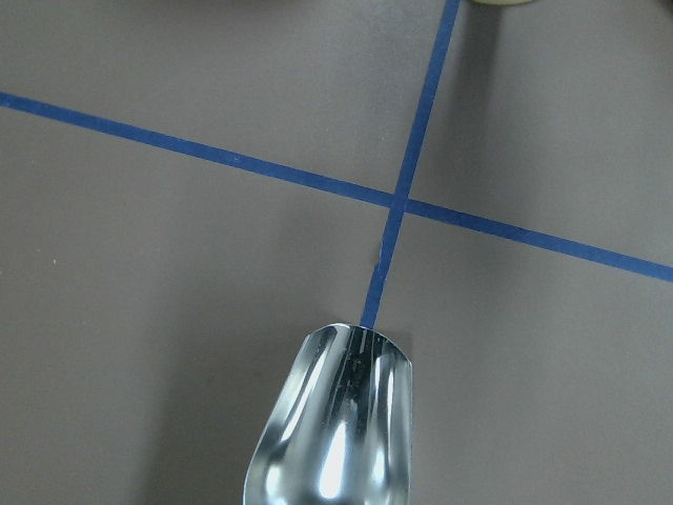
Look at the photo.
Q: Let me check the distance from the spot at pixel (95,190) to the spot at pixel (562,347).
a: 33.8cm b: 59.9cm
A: a
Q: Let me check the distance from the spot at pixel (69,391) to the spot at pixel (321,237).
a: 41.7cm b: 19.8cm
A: b
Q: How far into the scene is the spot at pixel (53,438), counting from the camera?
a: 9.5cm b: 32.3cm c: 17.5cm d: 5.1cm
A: b
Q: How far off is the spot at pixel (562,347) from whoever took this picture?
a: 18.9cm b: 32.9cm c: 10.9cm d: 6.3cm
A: b
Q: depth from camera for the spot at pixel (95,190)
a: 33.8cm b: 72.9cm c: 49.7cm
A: a
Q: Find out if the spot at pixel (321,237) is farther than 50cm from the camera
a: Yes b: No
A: b
